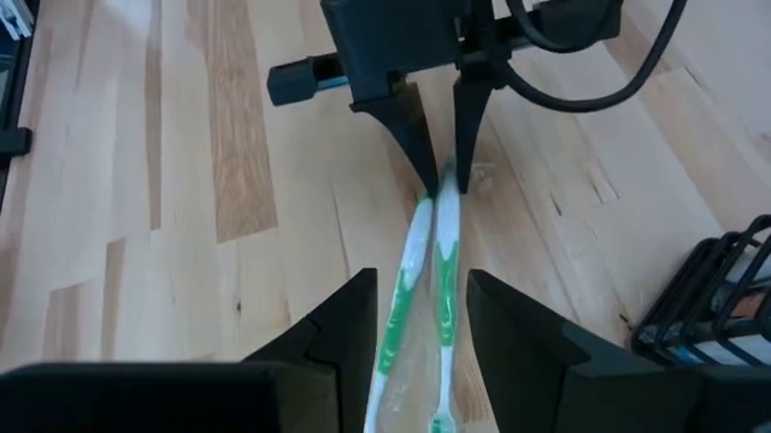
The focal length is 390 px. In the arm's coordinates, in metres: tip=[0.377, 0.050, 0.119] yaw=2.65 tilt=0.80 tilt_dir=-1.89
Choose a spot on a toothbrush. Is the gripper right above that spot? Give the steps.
Toothbrush: pixel (418, 235)
Going straight down, the gripper lands at: (442, 339)
Error right in the image ~ -0.011 m
Error up in the image ~ 0.062 m
Image right, in the arm's axes = (cos(yaw), sin(yaw)) = (cos(2.65), sin(2.65)) = (-0.882, 0.472)
Image up, in the arm's axes = (-sin(yaw), cos(yaw)) = (-0.472, -0.882)
Move = error right * image right + error up * image up = -0.011 * (-0.882, 0.472) + 0.062 * (-0.472, -0.882) = (-0.020, -0.060) m
New position = tip + move = (0.377, 0.050) + (-0.020, -0.060) = (0.357, -0.010) m
Length of the move = sqrt((-0.020)**2 + (-0.060)**2) = 0.063 m
Lined up (within 0.02 m)? 0.063 >= 0.02, so no
